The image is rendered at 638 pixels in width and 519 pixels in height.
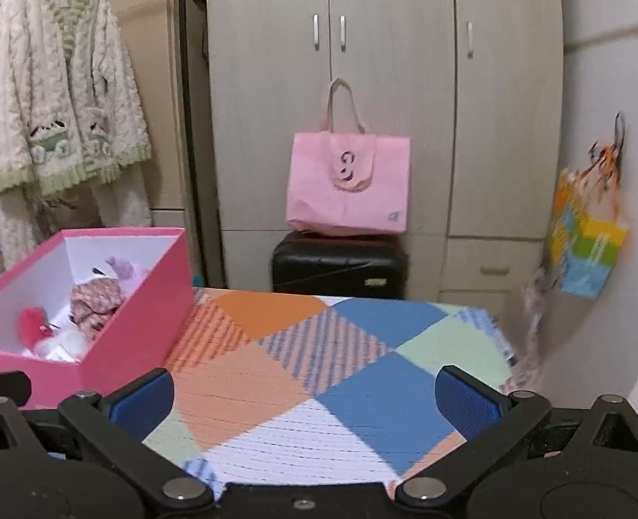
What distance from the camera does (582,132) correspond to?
939 millimetres

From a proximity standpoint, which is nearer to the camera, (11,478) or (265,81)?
(11,478)

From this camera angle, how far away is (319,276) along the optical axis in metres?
1.044

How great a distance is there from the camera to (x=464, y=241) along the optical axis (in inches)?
47.61

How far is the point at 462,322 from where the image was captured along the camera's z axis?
0.511m

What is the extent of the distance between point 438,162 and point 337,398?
2.974 feet

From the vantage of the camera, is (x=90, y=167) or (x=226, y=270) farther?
(x=226, y=270)

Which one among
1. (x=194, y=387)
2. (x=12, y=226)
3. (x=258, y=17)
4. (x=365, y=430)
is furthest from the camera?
(x=258, y=17)

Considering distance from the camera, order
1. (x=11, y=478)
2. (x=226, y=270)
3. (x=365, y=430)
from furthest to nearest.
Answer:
1. (x=226, y=270)
2. (x=365, y=430)
3. (x=11, y=478)

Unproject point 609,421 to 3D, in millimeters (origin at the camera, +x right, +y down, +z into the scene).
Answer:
(65, 34, 68)

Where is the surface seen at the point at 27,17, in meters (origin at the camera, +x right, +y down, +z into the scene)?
(-0.753, -0.654, 0.722)

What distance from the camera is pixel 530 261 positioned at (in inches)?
47.87

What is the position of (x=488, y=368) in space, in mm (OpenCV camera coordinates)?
(193, 121, 423)

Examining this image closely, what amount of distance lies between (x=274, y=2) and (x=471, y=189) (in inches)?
30.89

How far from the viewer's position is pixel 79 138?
971 mm

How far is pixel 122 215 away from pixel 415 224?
38.21 inches

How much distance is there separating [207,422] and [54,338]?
20.3 cm

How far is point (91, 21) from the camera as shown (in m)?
0.931

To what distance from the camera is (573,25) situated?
0.901 m

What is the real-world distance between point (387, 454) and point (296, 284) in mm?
761

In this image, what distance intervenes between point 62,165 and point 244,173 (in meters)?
0.534

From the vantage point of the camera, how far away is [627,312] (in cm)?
68.2

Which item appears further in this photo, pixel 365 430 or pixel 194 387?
pixel 194 387
